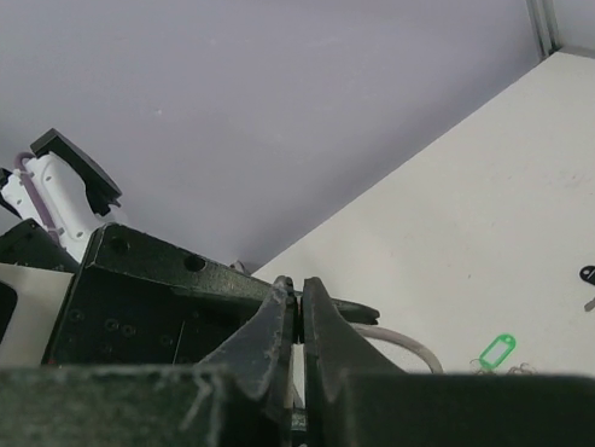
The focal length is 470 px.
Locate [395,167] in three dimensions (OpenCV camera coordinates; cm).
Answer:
(19.2, -11.0, 92.2)

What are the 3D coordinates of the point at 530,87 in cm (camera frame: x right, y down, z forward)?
(40.8, -23.8, 81.5)

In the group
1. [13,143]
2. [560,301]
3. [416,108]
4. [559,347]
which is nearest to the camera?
[559,347]

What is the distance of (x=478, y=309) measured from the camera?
565mm

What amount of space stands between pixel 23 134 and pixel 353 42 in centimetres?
52.6

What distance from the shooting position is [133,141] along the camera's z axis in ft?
2.415

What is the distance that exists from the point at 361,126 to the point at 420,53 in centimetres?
16.2

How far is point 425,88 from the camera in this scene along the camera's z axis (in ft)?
2.834

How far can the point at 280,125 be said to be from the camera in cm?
80.3

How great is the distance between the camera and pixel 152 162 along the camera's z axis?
29.97 inches

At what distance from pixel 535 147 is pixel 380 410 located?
77.4cm

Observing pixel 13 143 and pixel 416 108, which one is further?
pixel 416 108

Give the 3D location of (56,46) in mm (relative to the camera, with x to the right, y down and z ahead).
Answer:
(-329, -241, 643)

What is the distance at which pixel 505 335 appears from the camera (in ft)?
1.718

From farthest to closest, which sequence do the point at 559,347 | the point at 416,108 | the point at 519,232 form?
the point at 416,108, the point at 519,232, the point at 559,347

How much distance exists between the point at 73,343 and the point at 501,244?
55.8cm

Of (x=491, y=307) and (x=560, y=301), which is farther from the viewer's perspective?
(x=491, y=307)

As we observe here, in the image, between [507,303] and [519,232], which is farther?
[519,232]

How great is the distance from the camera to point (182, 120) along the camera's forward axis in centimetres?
74.6

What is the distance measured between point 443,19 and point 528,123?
234 millimetres

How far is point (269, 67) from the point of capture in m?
0.752

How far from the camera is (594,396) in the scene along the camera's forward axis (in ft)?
0.108

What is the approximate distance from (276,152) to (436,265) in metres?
0.341
